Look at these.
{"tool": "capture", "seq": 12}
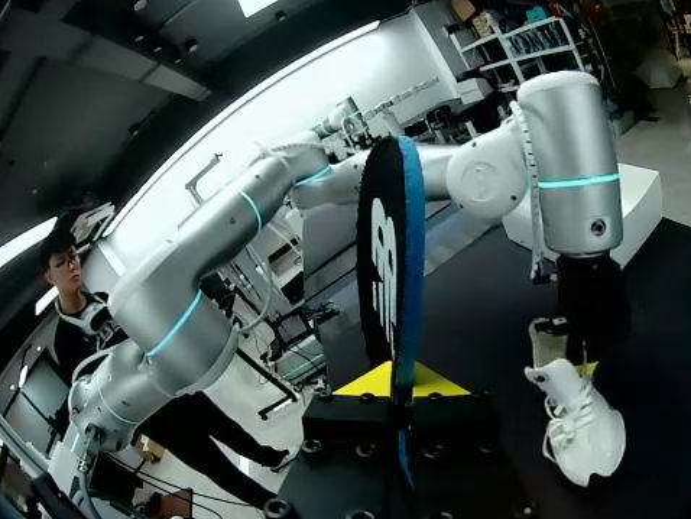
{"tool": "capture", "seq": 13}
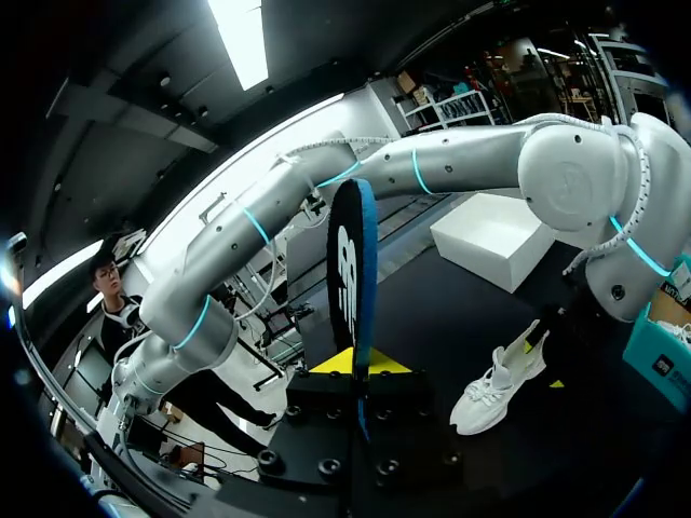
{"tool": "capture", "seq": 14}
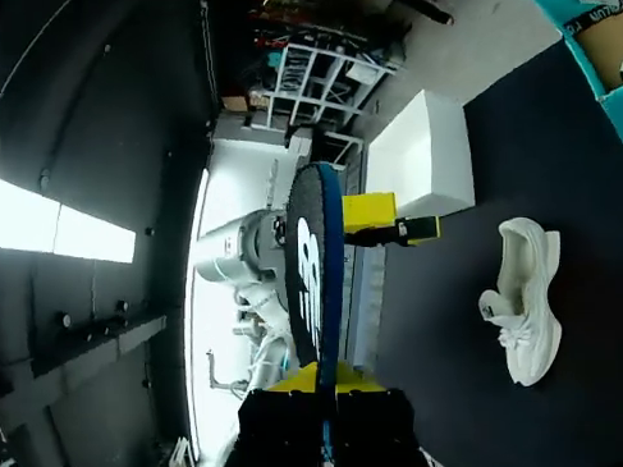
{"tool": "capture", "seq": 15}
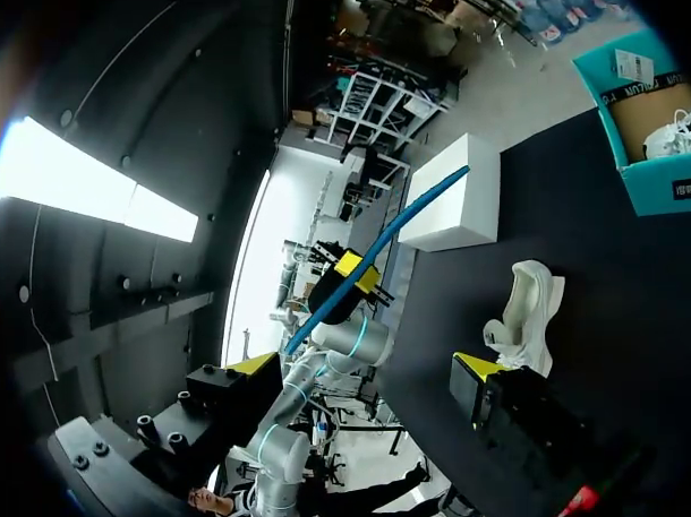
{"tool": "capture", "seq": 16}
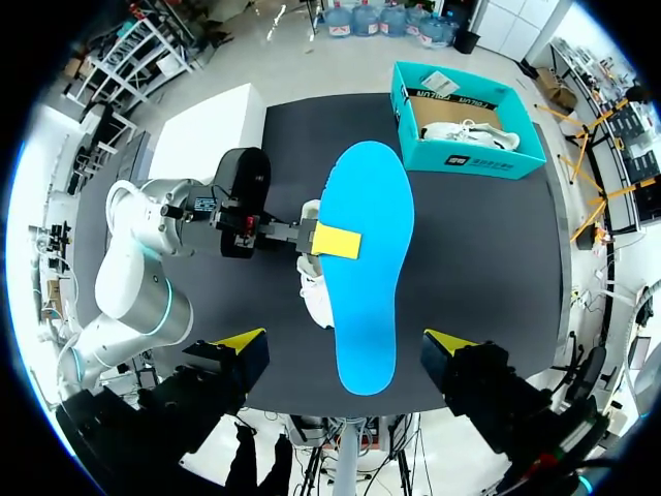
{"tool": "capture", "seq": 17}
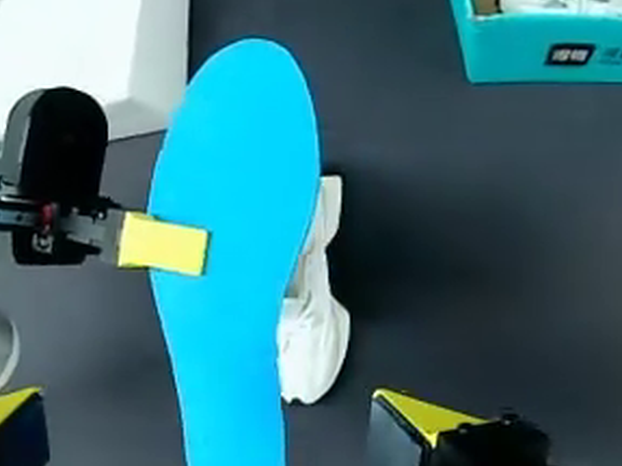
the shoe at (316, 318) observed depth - 0.5 metres
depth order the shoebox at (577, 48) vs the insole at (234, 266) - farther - The shoebox
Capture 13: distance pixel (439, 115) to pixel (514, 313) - 4.0 metres
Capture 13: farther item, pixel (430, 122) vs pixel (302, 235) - Pixel (430, 122)
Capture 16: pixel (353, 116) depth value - 0.6 metres
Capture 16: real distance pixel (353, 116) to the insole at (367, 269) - 0.6 metres
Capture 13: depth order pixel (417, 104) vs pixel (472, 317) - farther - Pixel (417, 104)
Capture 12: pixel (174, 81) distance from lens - 2.8 metres
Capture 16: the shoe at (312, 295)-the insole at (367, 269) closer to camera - The insole
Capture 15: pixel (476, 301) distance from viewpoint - 0.6 metres
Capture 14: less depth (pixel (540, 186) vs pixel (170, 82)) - Pixel (540, 186)
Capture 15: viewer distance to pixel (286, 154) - 4.9 metres
